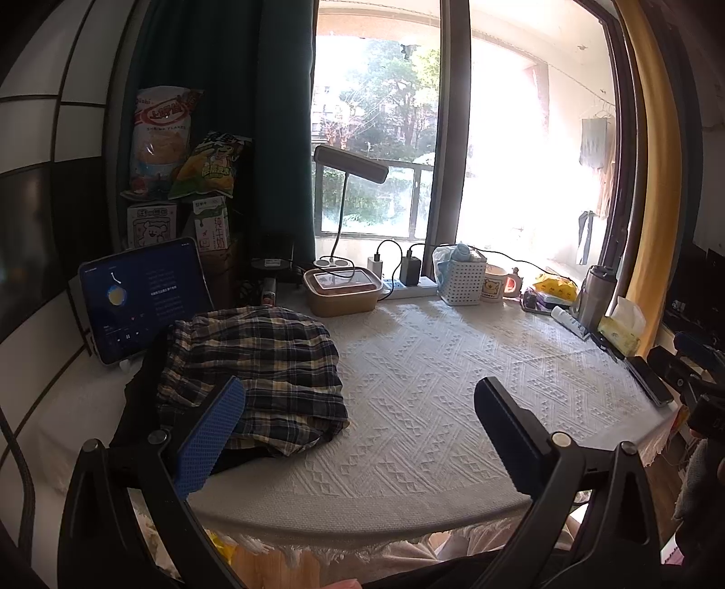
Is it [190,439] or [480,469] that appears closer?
[190,439]

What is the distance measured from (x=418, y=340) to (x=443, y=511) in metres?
0.328

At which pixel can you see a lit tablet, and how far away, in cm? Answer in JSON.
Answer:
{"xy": [141, 295], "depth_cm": 36.8}

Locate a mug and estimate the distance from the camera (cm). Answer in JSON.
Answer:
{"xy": [495, 283], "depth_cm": 66.0}

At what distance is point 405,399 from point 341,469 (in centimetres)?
14.5

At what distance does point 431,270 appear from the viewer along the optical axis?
30.68 inches

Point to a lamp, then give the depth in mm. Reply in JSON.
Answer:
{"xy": [348, 167], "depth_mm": 510}

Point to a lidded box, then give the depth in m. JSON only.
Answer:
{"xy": [343, 291], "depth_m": 0.567}

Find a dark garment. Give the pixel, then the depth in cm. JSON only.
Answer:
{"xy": [141, 398], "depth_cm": 25.0}

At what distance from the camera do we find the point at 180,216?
0.485 meters

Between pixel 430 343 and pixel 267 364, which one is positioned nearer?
pixel 267 364

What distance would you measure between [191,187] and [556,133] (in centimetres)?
243.1

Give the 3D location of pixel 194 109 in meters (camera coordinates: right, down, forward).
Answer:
(-0.411, -0.470, 0.482)

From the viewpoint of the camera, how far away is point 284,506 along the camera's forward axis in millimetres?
212

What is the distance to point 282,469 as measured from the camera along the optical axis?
0.255m

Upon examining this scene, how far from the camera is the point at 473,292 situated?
2.135 feet

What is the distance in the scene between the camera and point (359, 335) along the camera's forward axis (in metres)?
0.522

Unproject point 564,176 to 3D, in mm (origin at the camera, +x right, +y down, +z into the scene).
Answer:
(1587, -951, 1576)

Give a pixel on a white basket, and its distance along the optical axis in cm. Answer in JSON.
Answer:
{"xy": [462, 281], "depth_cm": 63.4}

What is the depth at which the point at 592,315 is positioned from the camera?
0.512m

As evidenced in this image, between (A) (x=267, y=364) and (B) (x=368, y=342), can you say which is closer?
(A) (x=267, y=364)

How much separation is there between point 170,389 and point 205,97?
68.5 centimetres

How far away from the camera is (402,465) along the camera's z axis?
27.4 centimetres
